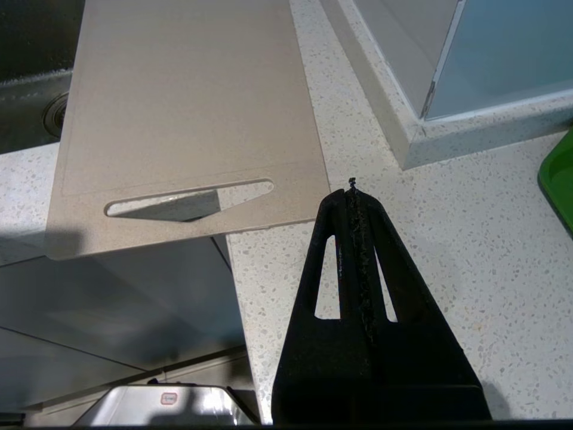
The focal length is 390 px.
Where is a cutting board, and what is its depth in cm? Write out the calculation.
Pixel: (190, 115)
Edge pixels: (62, 131), (308, 93)
Apparent span = √((308 − 62)² + (131 − 93)²) = 249 px
True span ≈ 26.6 cm
Distance = focal length × true span ÷ apparent span = 390 × 26.6 ÷ 249 = 41.7 cm
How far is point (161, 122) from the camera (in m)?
0.407
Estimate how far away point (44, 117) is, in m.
0.689
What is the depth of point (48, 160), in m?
0.393
